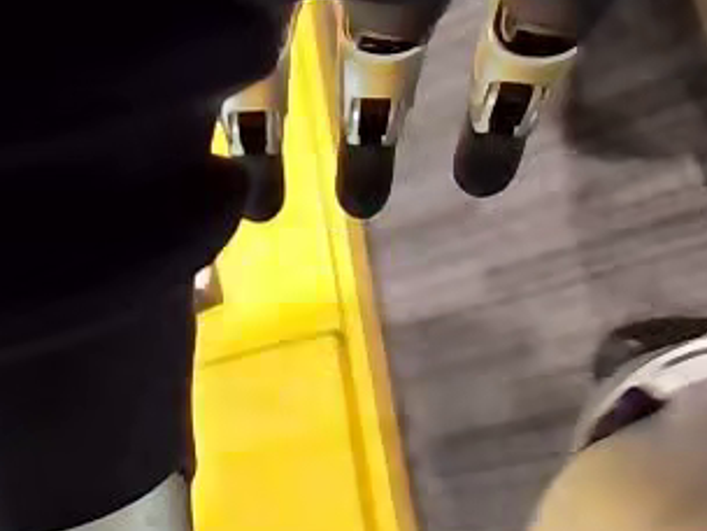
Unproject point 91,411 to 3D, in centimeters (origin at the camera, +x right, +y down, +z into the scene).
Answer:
(-2.1, 1.2, 5.5)

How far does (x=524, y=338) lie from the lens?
2.022 feet

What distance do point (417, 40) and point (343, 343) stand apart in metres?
0.31

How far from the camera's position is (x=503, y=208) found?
648mm

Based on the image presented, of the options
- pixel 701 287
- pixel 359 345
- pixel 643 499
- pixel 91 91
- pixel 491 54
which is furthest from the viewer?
pixel 701 287

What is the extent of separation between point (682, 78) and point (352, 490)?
434mm

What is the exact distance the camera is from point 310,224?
18.35 inches

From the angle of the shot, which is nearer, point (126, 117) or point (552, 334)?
point (126, 117)

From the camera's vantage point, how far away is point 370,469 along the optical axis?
0.42m

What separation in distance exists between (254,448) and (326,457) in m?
0.05

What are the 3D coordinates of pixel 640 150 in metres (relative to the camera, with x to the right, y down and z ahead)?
(0.227, -0.089, 0.624)

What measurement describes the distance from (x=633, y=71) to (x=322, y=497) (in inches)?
17.37

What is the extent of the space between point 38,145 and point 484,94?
140 mm

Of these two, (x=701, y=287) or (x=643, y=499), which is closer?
(x=643, y=499)

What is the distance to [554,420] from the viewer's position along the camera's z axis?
0.59 m

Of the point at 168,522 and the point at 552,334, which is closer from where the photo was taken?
the point at 168,522

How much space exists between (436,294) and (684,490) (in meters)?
0.51

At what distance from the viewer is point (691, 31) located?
0.63 meters

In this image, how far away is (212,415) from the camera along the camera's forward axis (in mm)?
452

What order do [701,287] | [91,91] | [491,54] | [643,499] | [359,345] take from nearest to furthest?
[91,91]
[643,499]
[491,54]
[359,345]
[701,287]

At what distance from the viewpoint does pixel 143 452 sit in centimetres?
6.1

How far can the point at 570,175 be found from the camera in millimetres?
637

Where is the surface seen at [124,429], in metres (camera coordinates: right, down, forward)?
(-0.020, 0.014, 0.058)
